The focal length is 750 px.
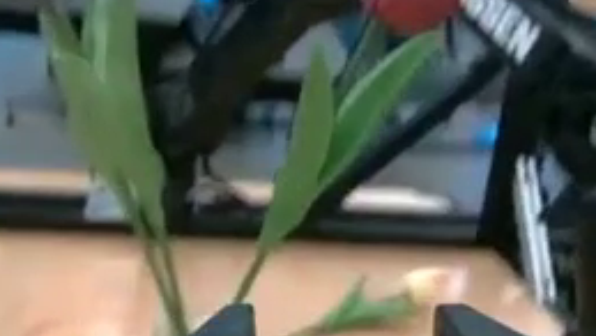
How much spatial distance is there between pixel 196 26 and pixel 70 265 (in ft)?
0.86

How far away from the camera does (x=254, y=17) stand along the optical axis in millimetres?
582

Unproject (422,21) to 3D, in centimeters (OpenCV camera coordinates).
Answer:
(4.4, -5.1, 27.1)

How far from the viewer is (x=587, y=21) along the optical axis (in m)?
0.41

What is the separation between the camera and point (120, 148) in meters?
0.32

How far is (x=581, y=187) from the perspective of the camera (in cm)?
38.3

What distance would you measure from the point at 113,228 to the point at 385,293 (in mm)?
283

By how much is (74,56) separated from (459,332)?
0.24 metres

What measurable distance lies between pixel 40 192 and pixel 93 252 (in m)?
0.14

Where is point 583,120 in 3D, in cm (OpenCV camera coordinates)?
(14.4, -2.3, 38.2)

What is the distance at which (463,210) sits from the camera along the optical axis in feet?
2.92

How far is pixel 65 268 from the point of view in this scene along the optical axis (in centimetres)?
67.6

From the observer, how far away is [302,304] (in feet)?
2.18

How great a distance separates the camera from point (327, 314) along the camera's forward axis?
0.65m

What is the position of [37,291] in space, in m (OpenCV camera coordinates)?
(-0.226, 0.107, 0.634)

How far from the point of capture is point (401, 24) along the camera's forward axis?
0.27m
